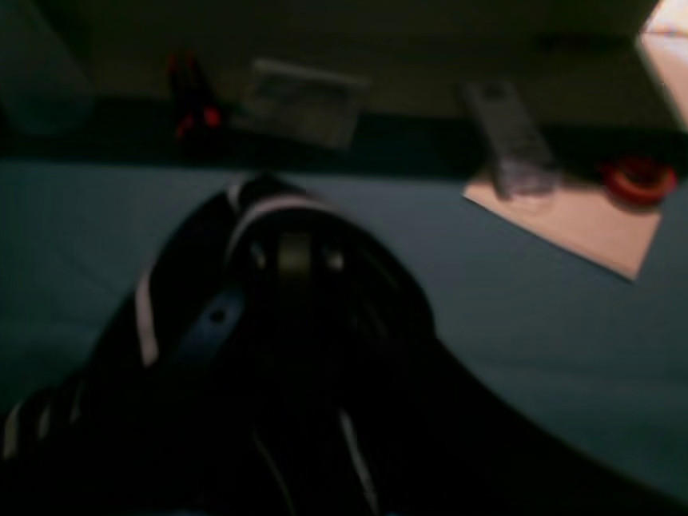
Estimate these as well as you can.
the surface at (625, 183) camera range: 0.374 meters
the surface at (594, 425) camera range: 0.275 meters
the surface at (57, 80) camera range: 0.349 meters
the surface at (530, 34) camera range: 0.479 meters
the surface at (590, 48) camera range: 0.482 meters
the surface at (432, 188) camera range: 0.365 meters
